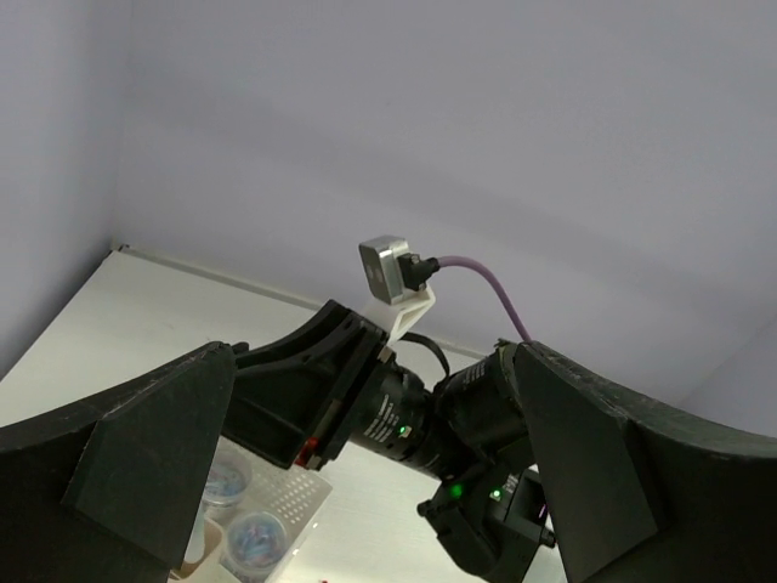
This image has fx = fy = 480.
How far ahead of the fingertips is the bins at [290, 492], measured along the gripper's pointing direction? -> 2.5 inches
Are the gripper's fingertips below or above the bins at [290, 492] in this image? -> above
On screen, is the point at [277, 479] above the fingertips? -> no
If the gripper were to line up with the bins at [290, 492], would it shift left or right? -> left
